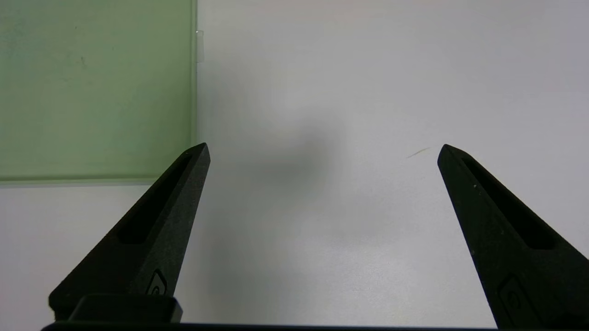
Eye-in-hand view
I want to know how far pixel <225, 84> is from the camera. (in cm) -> 27.3
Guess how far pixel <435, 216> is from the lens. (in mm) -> 261
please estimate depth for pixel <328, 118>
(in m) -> 0.270
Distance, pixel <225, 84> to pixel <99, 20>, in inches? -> 5.3
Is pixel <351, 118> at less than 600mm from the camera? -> Yep.
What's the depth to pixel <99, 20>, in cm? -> 27.7
